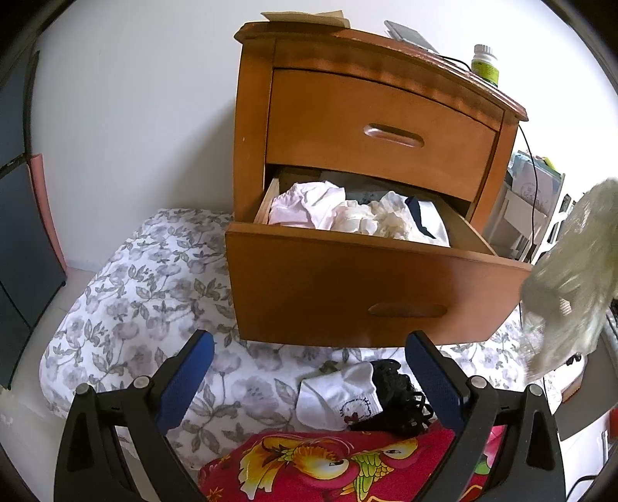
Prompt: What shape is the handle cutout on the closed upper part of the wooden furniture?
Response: A long, rounded oval

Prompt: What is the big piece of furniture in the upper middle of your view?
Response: It is a wooden chest of drawers with one drawer pulled open.

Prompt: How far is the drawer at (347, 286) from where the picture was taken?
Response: Its depth is about 218 mm.

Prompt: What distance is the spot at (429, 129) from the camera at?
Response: 292 mm, roughly.

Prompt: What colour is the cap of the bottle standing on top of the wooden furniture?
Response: The bottle's cap is white.

